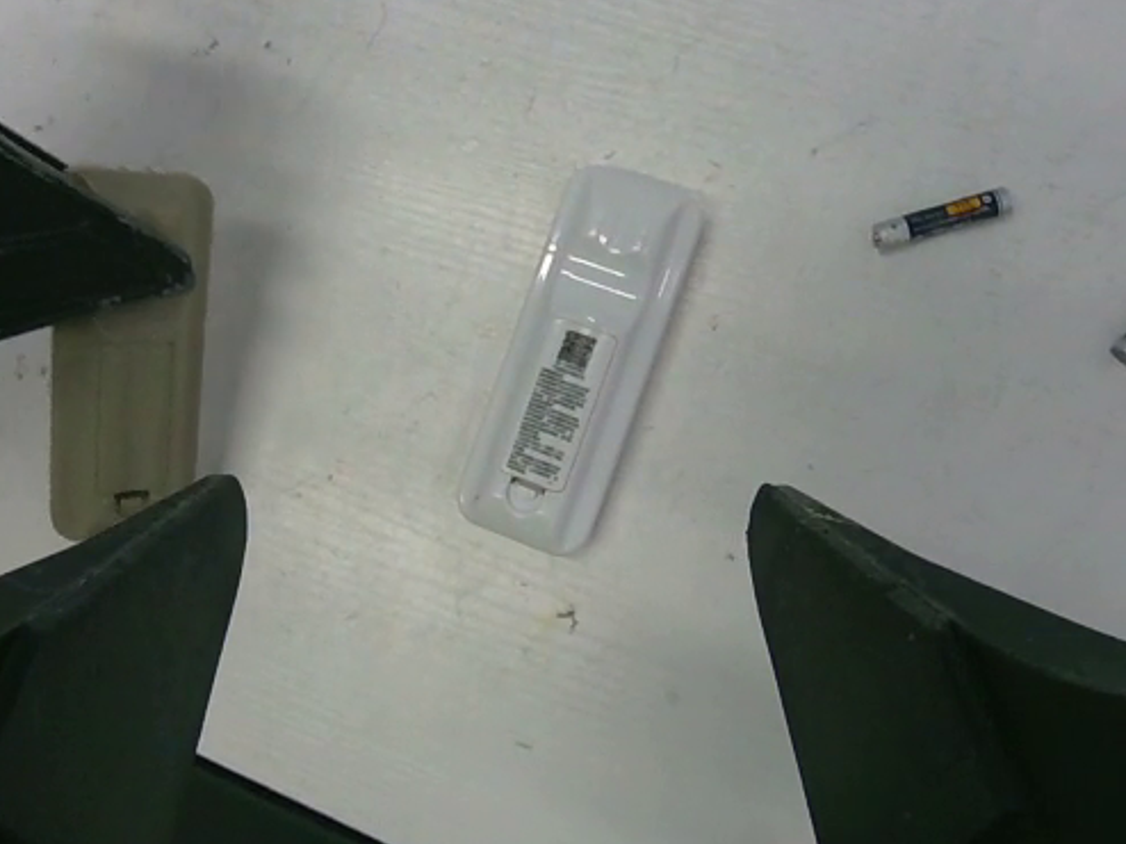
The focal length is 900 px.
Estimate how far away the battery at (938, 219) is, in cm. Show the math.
Actual size ≈ 4.3 cm
Edges: (875, 238), (1011, 199)
Size in the image = √((1011 - 875)² + (238 - 199)²) = 141 px
Distance from the camera = focal length · actual size / size in the image = 900 · 4.3 / 141 = 27.4 cm
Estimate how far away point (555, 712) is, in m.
0.32
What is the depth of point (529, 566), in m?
0.32
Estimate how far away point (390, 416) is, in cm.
33.7
